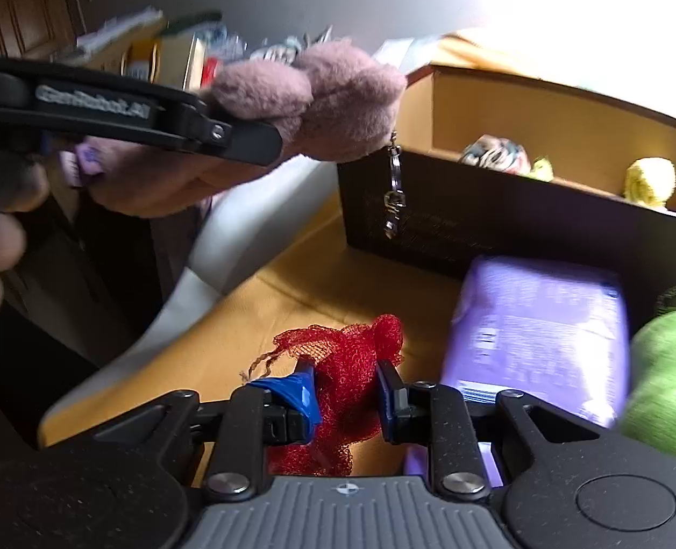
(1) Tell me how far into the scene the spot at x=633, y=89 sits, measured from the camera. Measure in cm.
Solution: approx. 43 cm
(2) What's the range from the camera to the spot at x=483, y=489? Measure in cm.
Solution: approx. 5 cm
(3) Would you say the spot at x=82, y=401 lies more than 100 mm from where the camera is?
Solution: yes
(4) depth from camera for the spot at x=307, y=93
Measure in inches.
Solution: approx. 6 in
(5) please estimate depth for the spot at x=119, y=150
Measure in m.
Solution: approx. 0.15 m
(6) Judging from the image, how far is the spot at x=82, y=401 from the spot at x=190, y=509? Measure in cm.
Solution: approx. 29 cm
